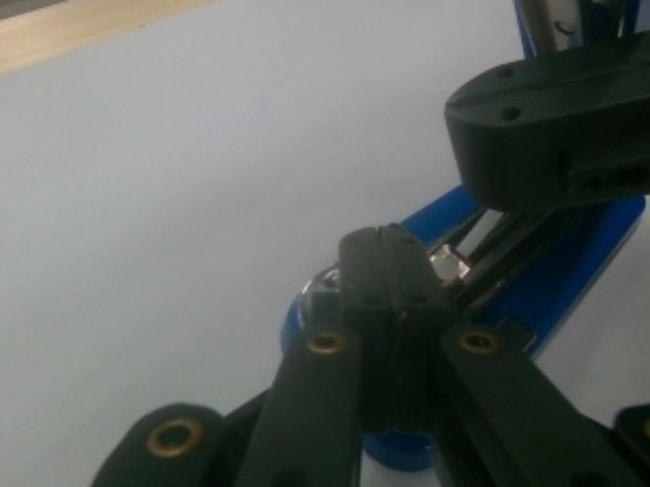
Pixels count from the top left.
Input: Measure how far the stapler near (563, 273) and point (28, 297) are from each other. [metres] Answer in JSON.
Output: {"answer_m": 0.164}
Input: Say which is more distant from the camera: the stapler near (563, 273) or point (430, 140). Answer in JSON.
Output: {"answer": "point (430, 140)"}
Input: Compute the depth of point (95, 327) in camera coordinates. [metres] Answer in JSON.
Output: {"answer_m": 0.138}
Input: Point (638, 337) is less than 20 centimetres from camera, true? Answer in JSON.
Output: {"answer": true}
